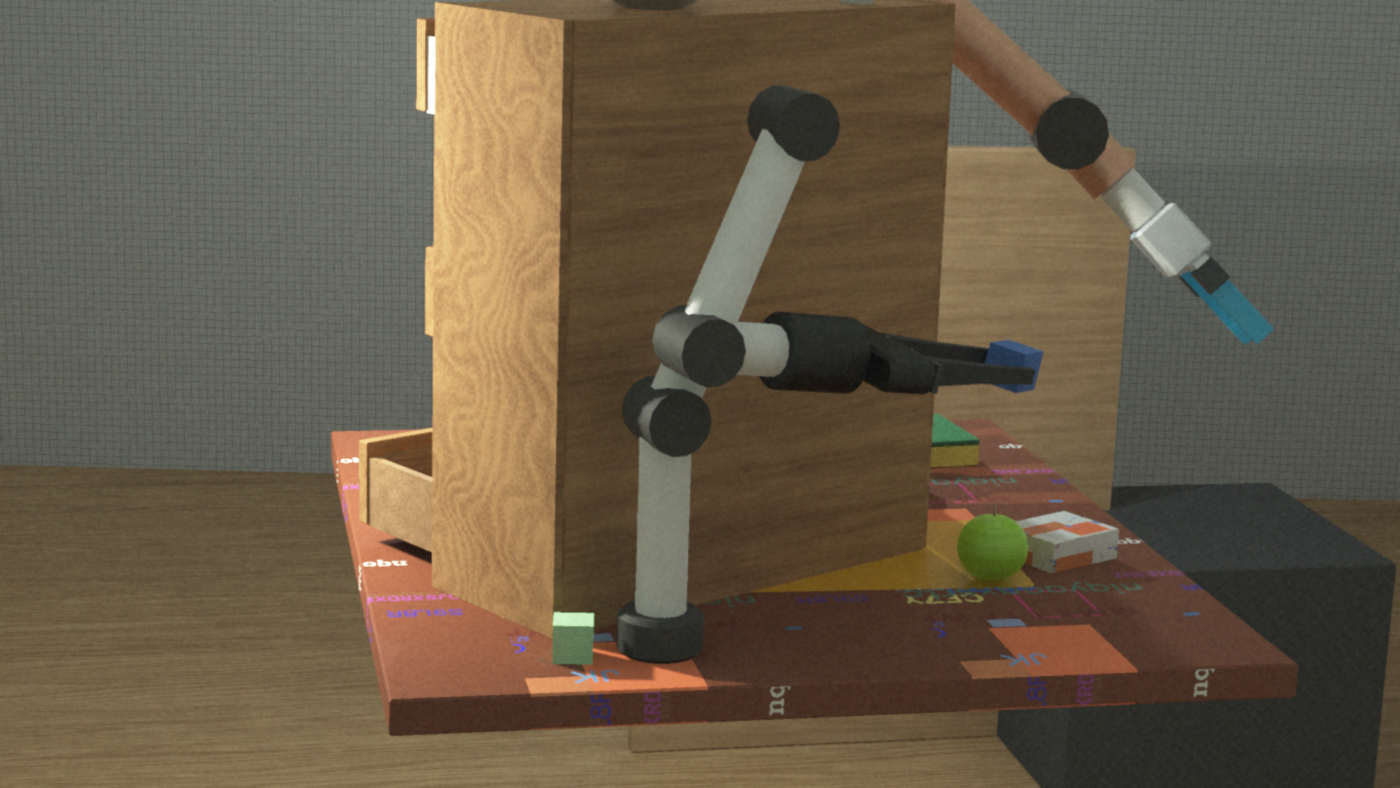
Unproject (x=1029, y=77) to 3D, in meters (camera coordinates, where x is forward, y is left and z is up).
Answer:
(2.406, -0.320, 0.307)

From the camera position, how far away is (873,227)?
215.8cm

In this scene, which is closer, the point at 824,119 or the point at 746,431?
the point at 824,119

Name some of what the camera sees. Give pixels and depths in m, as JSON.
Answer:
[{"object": "block", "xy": [573, 638], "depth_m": 1.950}]

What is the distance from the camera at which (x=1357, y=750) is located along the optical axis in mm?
4073

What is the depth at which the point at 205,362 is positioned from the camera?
5.779 meters

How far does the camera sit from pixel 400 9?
18.356 feet

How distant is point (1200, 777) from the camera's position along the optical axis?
13.212 feet

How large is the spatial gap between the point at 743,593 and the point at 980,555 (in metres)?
0.213

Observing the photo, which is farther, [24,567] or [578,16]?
[24,567]

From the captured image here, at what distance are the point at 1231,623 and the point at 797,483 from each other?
0.388 metres

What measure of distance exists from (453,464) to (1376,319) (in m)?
4.125

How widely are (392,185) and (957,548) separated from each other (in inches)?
144.32

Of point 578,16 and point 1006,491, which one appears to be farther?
point 1006,491

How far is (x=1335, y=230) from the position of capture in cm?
574.4

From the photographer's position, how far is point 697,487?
6.824 ft

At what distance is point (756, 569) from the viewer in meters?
2.146

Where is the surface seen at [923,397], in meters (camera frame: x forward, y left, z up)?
(2.244, -0.202, -0.003)
